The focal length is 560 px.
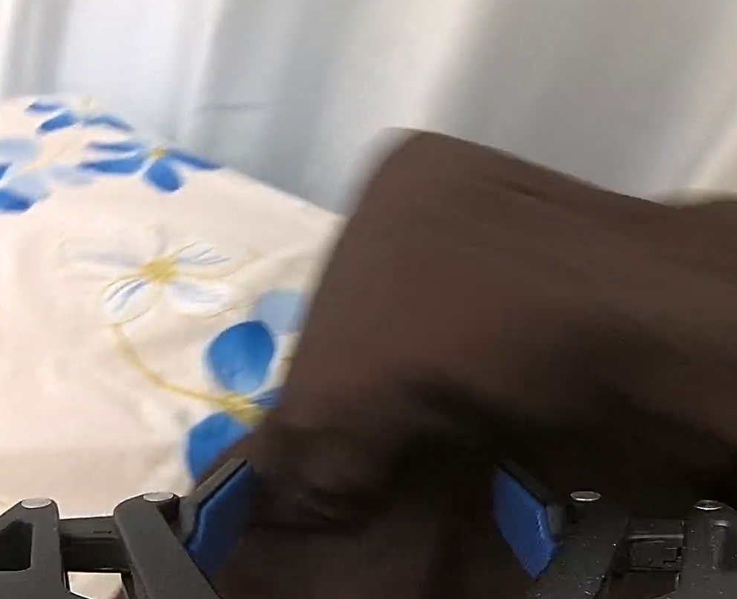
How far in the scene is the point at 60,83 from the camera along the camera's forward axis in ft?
1.50

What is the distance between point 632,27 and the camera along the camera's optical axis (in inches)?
13.35

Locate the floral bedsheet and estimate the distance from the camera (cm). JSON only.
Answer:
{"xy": [19, 320], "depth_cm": 22.8}

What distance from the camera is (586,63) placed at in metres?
0.36

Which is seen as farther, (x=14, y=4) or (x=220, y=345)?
(x=14, y=4)

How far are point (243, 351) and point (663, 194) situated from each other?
1.123 ft

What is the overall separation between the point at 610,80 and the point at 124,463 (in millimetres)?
394

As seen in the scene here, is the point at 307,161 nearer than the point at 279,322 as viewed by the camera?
No

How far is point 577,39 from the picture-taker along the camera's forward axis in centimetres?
35.4

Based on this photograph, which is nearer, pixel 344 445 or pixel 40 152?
pixel 344 445

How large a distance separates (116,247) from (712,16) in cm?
43.4

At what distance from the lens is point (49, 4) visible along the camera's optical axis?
41.0 cm

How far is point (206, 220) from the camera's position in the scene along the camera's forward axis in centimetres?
33.5

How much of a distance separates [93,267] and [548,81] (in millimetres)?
332

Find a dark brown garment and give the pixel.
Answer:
[555, 320]

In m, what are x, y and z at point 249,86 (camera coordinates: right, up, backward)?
(-0.100, 0.182, -0.441)

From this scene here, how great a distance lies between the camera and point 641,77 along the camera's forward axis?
356 millimetres

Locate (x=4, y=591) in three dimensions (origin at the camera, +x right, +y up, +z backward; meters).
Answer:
(-0.053, -0.041, -0.059)

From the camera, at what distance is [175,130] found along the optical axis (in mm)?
473
